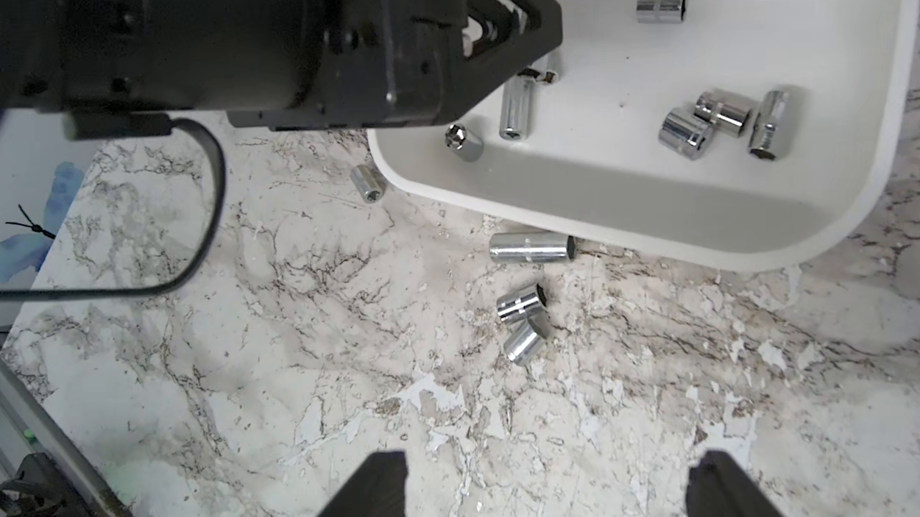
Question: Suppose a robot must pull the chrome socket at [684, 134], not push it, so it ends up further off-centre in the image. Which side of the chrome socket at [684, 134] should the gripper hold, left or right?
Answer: Right.

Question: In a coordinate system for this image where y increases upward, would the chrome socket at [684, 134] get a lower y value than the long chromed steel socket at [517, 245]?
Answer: No.

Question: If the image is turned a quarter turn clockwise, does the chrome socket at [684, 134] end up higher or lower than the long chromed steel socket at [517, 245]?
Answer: Lower.

